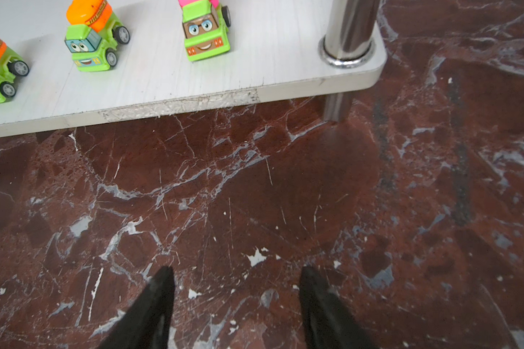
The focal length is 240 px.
The estimated distance from the pink-topped truck at (205, 16) to the orange-topped lime truck at (95, 34) is 3 inches.
